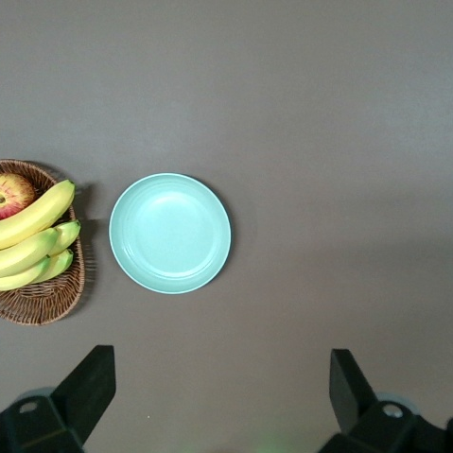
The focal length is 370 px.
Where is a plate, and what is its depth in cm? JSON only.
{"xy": [168, 226], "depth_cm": 61.1}
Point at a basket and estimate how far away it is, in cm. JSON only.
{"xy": [33, 304], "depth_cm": 63.6}
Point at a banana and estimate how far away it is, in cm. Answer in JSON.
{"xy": [2, 234], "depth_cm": 53.3}
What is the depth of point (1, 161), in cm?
56.6
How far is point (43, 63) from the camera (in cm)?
57.3
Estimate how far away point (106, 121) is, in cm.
58.6
